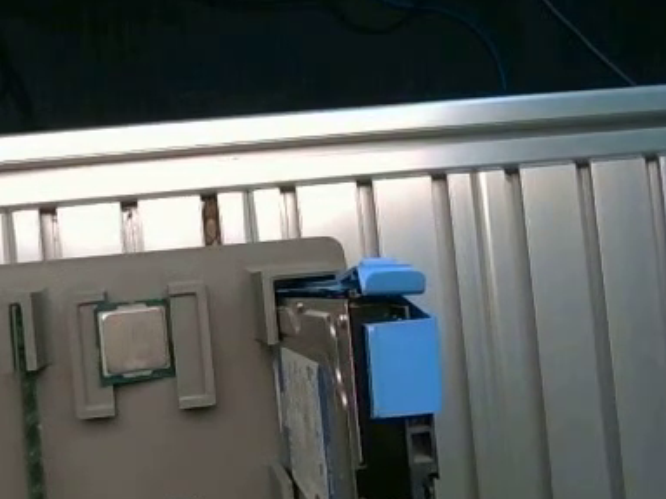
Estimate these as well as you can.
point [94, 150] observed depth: 0.329 m
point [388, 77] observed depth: 1.256 m
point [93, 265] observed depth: 0.318 m
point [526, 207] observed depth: 0.376 m
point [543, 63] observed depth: 1.322 m
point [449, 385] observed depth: 0.364 m
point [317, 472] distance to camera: 0.248 m
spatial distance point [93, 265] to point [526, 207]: 0.224 m
